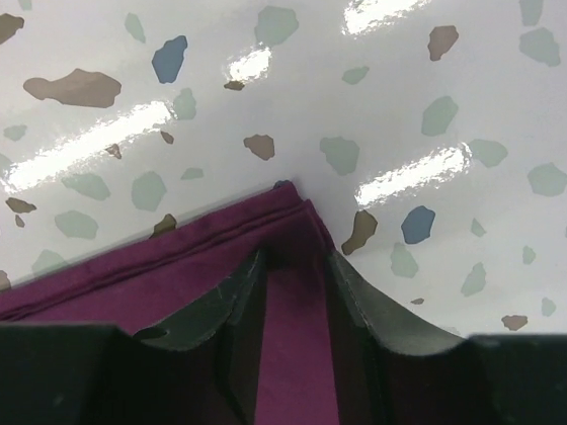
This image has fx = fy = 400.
the spot at (36, 357) or the spot at (23, 296) in front - The spot at (36, 357)
the spot at (427, 327) distance to camera - 0.077 m
estimated depth of the spot at (88, 101) - 0.133 m
straight-line distance the spot at (206, 188) to the spot at (36, 357) - 0.113 m
lens-to-spot at (450, 59) distance - 0.124 m
depth at the spot at (133, 184) - 0.144 m
